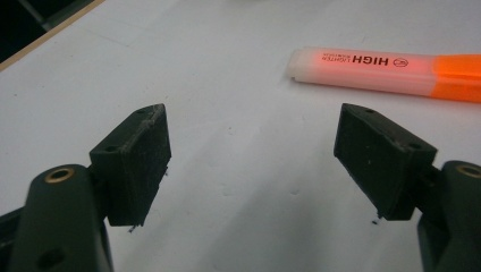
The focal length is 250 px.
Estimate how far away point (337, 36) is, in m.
0.184
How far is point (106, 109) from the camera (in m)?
0.204
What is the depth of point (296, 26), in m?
0.204
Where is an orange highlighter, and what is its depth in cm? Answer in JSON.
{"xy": [439, 76], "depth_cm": 12.8}
